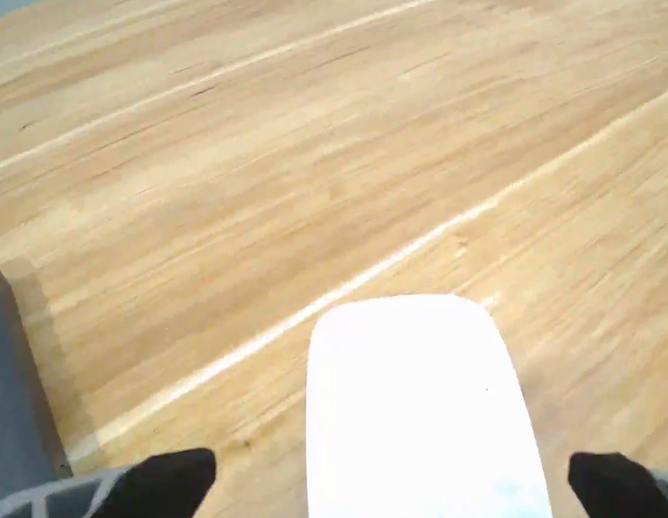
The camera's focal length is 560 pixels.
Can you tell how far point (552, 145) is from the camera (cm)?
About 25.8 cm
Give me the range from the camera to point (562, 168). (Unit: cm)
About 24.4 cm
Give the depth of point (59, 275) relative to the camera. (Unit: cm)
About 22.3 cm
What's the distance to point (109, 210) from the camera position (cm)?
About 25.3 cm
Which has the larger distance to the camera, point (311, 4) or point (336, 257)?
Point (311, 4)
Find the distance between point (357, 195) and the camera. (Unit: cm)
About 24.2 cm
